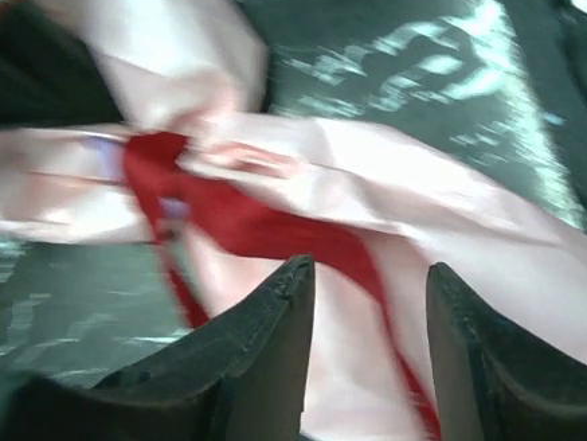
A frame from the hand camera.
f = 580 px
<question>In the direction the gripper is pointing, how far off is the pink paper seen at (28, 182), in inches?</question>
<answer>3.4 in</answer>
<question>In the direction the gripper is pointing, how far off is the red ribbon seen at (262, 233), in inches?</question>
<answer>2.3 in</answer>
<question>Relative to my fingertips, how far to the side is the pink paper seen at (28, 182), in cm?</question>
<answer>left: 15.0 cm</answer>
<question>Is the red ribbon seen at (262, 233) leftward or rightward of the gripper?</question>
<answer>left</answer>
